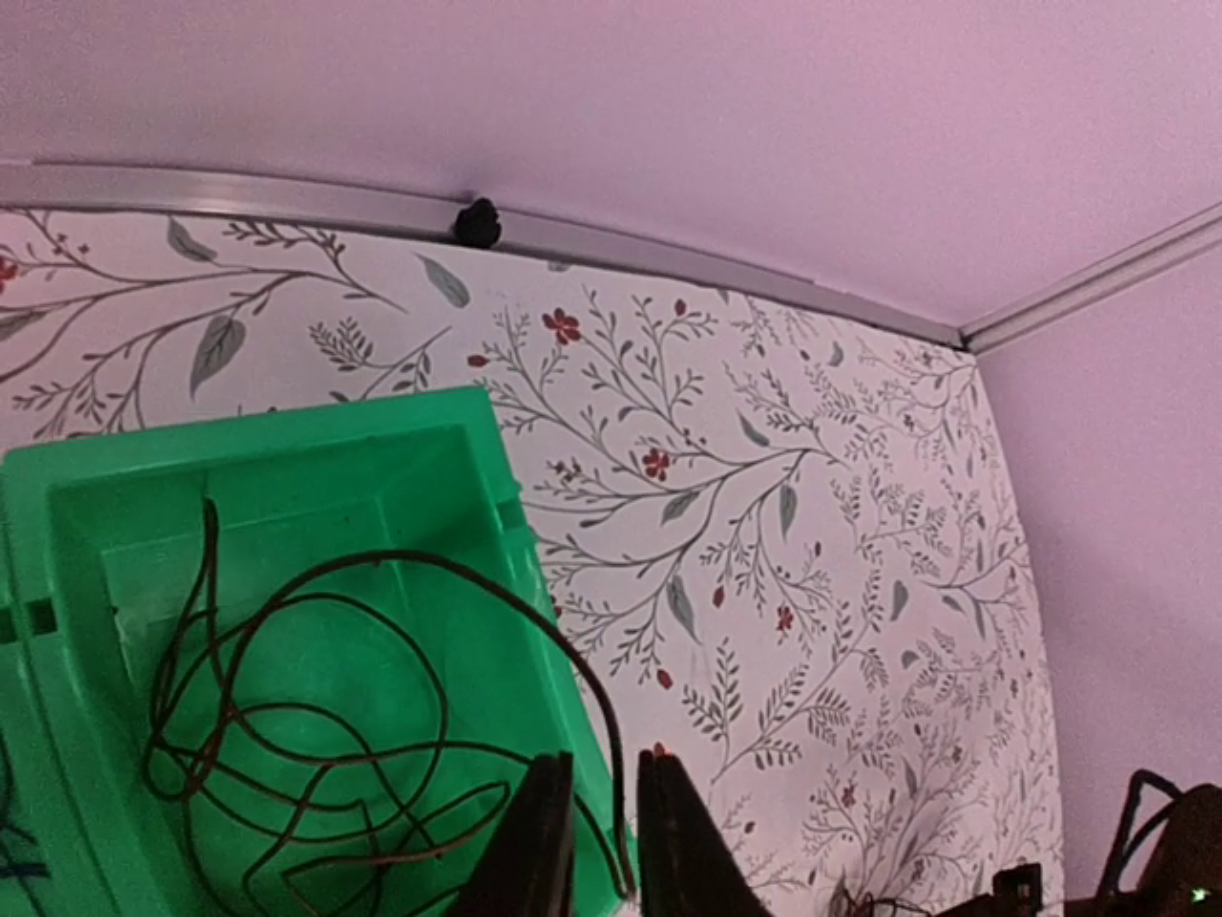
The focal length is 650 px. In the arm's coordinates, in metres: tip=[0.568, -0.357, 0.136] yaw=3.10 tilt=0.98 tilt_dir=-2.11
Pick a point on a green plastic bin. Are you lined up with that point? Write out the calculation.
Green plastic bin: at (90, 820)
Going straight down, the gripper lands at: (379, 725)
Error right in the image: about -0.082 m
Error up in the image: about -0.021 m
Image right, in the arm's axes = (cos(yaw), sin(yaw)) = (cos(3.10), sin(3.10)) = (-0.999, 0.042)
Image up, in the arm's axes = (-sin(yaw), cos(yaw)) = (-0.042, -0.999)
Move = error right * image right + error up * image up = -0.082 * (-0.999, 0.042) + (-0.021) * (-0.042, -0.999) = (0.083, 0.018) m
Goal = tip + move = (0.568, -0.357) + (0.083, 0.018) = (0.651, -0.339) m
Distance to move = sqrt(0.083^2 + 0.018^2) = 0.085 m
Lined up (within 0.02 m)? 0.085 >= 0.02, so no
